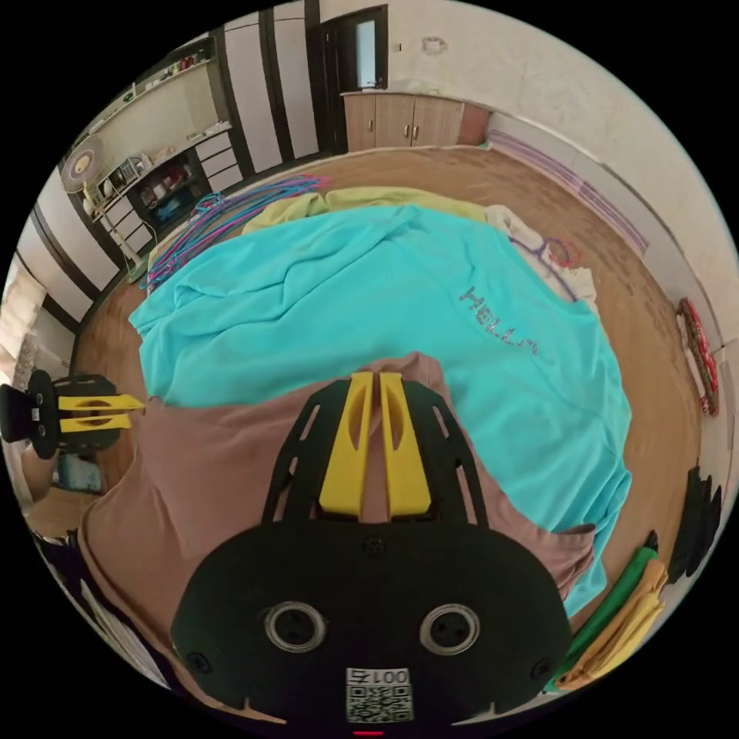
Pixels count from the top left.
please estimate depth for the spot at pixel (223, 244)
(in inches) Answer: 10.1 in
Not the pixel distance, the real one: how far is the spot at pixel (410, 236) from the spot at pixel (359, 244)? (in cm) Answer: 8.4 cm
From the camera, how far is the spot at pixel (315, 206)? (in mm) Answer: 302 mm
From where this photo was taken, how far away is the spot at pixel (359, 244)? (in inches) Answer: 10.4 in
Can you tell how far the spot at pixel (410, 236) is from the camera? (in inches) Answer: 11.2 in
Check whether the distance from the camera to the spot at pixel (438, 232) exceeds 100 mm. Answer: yes
